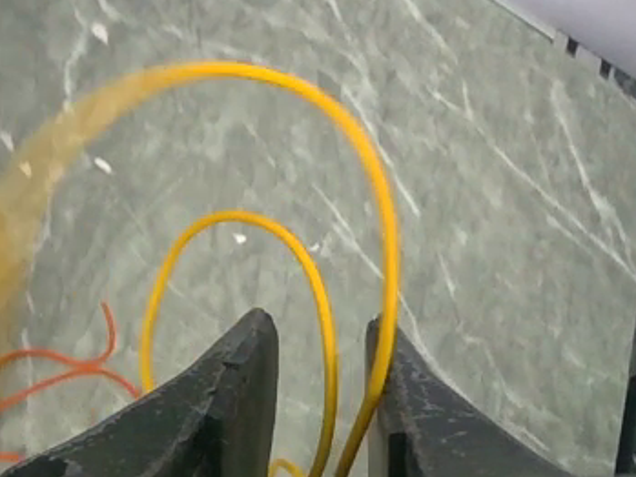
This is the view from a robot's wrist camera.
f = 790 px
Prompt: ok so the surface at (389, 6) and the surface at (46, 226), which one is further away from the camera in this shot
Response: The surface at (389, 6).

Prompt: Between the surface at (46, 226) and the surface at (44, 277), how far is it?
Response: 2.3 cm.

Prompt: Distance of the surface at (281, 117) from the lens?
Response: 39.9 cm.

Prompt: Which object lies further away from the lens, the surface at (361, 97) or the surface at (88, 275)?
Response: The surface at (361, 97).

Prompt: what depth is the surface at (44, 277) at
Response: 31.4 cm.

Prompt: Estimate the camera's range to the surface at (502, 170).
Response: 44.2 cm.

